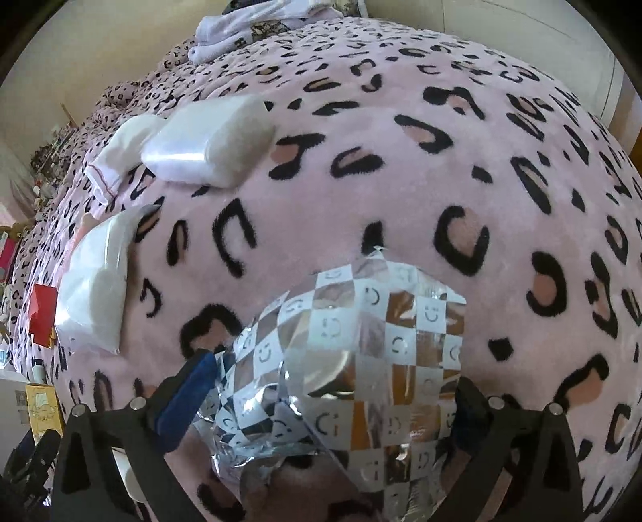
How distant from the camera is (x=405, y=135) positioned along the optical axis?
0.104 metres

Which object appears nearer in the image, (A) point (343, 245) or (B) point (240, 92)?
(A) point (343, 245)

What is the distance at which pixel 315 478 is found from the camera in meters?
0.069

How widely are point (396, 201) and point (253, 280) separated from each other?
2.63 inches

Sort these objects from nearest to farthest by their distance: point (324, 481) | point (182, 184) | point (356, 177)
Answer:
point (324, 481)
point (356, 177)
point (182, 184)

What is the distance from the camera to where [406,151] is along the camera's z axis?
0.328ft

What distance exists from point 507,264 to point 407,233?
0.046 meters

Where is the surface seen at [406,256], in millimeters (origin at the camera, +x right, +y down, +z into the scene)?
(34, -8, 88)

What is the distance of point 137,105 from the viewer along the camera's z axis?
1.488ft

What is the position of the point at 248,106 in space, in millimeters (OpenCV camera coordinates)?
(-35, -88, 101)

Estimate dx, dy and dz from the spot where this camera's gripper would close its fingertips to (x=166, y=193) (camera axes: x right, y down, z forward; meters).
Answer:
(-0.104, -0.094, 0.011)

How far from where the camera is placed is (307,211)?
10.3 centimetres

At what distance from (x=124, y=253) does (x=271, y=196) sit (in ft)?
0.281

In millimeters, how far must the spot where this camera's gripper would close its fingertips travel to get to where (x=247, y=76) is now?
316

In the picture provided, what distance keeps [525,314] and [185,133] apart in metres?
0.186

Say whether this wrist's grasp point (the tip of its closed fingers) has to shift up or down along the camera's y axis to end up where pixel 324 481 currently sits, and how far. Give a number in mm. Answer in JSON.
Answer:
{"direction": "down", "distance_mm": 39}

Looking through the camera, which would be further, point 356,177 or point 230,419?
point 356,177

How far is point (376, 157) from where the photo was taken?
0.103 m

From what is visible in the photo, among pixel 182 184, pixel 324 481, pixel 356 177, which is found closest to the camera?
pixel 324 481

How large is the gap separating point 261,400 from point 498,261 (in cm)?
9.9

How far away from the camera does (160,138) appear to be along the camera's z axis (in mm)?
111

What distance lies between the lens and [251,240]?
10.5cm

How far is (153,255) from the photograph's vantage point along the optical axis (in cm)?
12.2

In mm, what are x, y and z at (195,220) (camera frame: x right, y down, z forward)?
(-65, -31, 120)

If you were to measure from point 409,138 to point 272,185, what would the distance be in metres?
0.072

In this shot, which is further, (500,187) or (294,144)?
(294,144)

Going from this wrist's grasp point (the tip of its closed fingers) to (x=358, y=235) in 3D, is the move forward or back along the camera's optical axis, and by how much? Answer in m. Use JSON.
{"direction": "back", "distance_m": 0.035}
